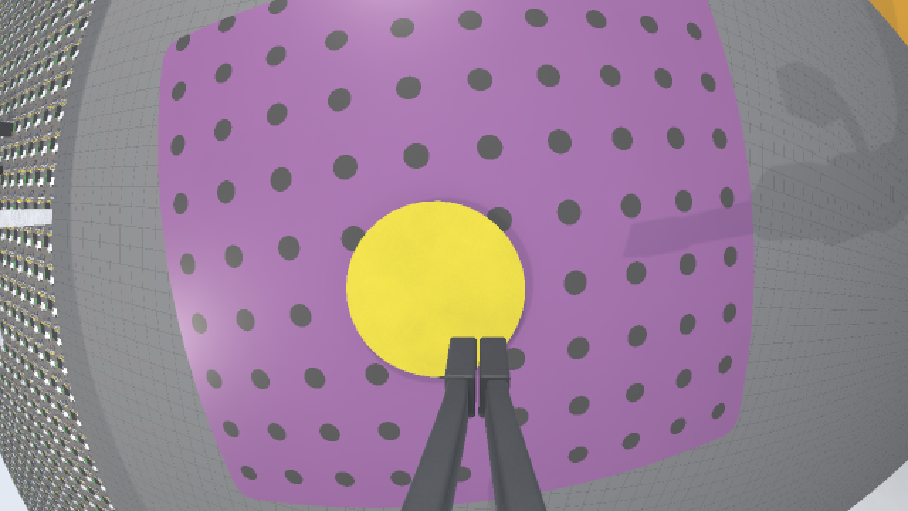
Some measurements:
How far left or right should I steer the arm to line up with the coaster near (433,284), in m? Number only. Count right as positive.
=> -0.023
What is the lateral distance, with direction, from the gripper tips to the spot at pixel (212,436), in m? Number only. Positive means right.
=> -0.183
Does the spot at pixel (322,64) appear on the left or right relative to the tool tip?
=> left
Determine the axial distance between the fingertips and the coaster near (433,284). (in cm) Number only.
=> 6.9
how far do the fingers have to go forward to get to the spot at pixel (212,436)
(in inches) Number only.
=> 1.3
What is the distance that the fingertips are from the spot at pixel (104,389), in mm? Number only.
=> 329
